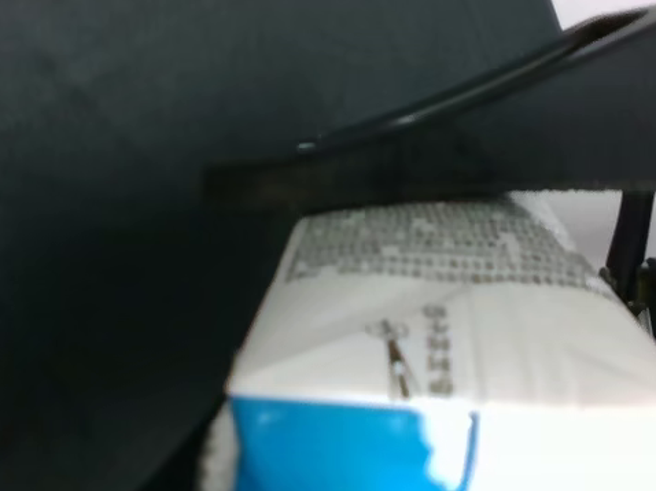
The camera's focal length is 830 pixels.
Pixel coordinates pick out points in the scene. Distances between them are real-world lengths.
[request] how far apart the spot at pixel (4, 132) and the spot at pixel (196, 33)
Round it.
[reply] About 11 centimeters.
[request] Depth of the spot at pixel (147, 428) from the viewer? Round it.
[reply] About 36 centimeters.
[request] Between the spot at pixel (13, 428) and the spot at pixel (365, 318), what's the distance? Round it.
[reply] About 27 centimeters.
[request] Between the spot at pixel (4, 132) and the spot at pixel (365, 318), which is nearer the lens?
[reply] The spot at pixel (365, 318).
